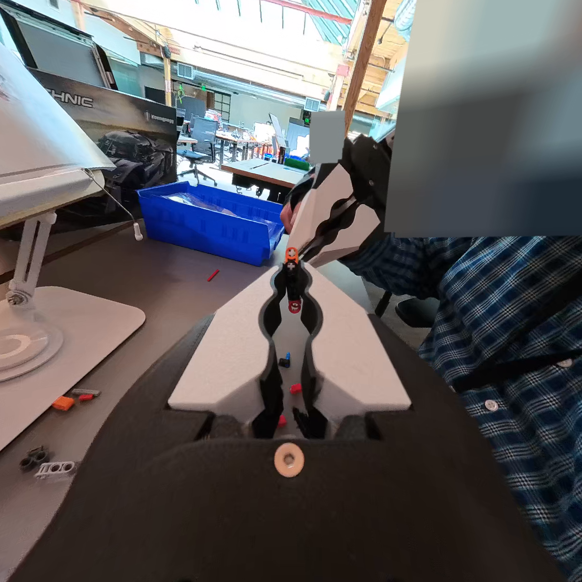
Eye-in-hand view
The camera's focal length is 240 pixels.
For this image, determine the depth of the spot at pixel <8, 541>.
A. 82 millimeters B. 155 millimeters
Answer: B
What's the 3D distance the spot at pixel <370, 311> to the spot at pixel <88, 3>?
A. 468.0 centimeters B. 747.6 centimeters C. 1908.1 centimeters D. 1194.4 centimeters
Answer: B
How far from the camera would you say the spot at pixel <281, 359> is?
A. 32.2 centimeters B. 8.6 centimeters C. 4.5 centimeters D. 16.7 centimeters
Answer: A
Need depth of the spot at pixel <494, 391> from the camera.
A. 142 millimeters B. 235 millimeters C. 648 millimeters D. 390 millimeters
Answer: B
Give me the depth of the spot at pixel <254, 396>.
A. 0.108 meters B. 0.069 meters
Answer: B
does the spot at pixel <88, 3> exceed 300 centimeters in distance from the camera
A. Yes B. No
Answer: A
